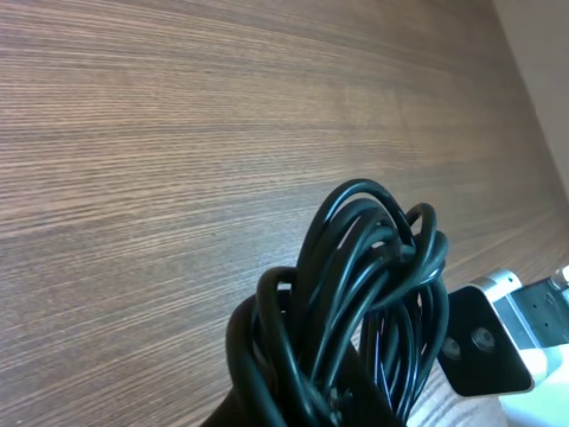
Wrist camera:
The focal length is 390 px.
[request] Find the depth of pixel column 325, row 166. Give it in m. Leave out the unit.
[reply] 0.353
[request] Which has the larger depth value, pixel column 470, row 278 or pixel column 164, row 312?
[reply] pixel column 470, row 278
[request] If I'm looking through this camera, how far away is pixel column 181, row 220 (m)? Leave out the unit.
[reply] 0.263
[request] How far does pixel column 24, row 67 lie from the point of view of this shot (m)? Leave out the unit.
[reply] 0.234
[request] From the camera, how far is pixel column 360, row 128 (m)? Leave out the unit.
[reply] 0.398
[request] Estimate how far pixel column 470, row 278 lies from pixel column 360, row 128 in the physical scene. Give it in m. Leave out the unit.
[reply] 0.221
